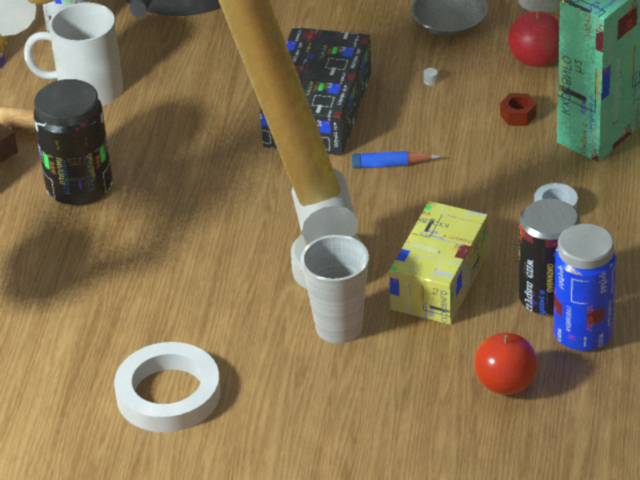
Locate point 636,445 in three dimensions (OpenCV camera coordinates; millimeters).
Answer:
(331, 215, 2448)

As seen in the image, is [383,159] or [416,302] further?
[383,159]

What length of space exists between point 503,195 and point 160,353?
0.473 m

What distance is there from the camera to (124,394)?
2.507m

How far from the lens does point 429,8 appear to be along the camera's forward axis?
3.021 meters

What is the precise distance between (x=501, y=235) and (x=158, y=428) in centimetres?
48.1

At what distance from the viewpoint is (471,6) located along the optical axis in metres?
3.017

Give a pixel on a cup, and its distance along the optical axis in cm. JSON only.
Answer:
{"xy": [336, 286], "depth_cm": 251.1}

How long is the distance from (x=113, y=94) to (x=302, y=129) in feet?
1.594

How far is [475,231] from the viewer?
8.589 ft

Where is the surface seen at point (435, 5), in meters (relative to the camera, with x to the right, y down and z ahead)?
(0.149, -0.303, 3.026)

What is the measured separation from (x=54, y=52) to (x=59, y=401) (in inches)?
21.10

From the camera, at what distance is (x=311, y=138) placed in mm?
2513

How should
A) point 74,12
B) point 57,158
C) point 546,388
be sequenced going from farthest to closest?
point 74,12 → point 57,158 → point 546,388

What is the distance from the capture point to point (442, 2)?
302.8cm

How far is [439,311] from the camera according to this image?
2.588 meters

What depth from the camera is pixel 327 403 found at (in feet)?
8.252

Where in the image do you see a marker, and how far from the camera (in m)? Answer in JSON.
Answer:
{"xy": [388, 159], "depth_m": 2.790}

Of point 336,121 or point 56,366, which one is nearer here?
point 56,366
